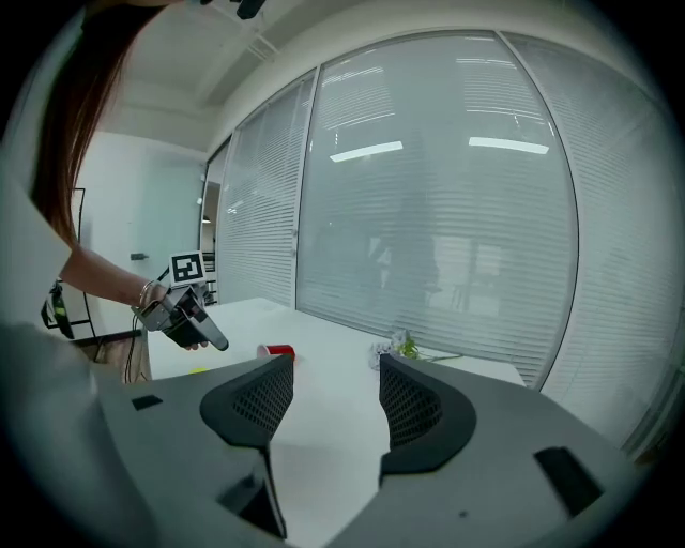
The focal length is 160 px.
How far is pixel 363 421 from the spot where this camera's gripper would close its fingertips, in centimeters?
24.4

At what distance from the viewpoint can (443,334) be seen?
456mm

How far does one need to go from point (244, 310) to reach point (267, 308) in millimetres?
107

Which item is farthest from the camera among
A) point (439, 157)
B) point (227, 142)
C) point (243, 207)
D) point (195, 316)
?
point (227, 142)

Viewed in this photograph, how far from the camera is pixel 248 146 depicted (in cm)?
98.5

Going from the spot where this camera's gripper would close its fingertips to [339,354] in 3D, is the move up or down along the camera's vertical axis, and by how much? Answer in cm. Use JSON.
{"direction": "down", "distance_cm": 17.3}

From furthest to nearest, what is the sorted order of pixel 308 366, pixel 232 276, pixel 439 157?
pixel 232 276, pixel 439 157, pixel 308 366

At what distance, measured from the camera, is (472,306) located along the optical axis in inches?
16.05

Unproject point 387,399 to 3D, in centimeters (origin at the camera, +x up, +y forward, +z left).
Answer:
(-7.2, 7.9, -2.8)

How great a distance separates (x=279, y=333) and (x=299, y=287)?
0.277 meters

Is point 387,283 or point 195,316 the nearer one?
point 195,316

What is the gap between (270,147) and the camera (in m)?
0.841

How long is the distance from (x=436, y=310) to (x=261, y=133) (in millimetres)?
1533

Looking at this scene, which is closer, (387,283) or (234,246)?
(387,283)

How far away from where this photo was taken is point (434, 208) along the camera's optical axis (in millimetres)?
446

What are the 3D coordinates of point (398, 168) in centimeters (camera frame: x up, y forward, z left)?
(37.5, 48.6, -20.3)

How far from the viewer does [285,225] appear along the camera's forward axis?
2.572ft

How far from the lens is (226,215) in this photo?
1.161 meters

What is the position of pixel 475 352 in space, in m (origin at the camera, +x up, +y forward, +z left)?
(-0.247, 0.400, -0.434)

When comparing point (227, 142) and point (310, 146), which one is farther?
point (227, 142)

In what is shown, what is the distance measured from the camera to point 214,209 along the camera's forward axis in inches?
71.43

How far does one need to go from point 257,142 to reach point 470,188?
1.356 meters

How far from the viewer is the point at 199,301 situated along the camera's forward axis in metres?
0.234

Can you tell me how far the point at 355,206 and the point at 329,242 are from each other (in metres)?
0.181

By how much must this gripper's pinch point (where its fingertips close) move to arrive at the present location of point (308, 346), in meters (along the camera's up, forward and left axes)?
(-0.164, 0.362, 0.090)

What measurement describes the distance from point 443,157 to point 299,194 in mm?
613

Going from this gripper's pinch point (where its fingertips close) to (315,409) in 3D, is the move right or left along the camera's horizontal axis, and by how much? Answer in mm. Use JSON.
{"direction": "left", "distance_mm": 40}
